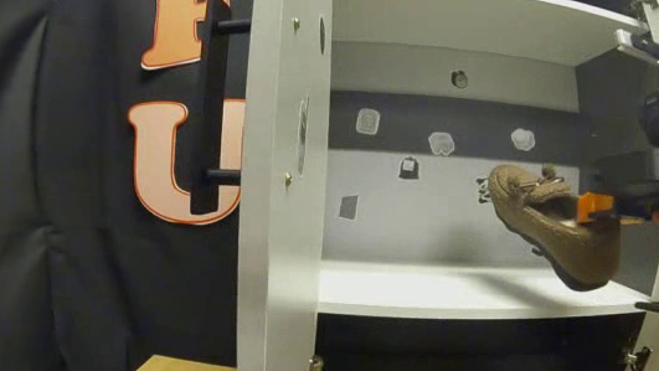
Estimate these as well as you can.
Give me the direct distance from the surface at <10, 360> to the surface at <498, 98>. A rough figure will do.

1.28 m

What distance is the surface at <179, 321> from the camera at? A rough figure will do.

0.85 m

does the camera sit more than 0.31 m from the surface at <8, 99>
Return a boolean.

true

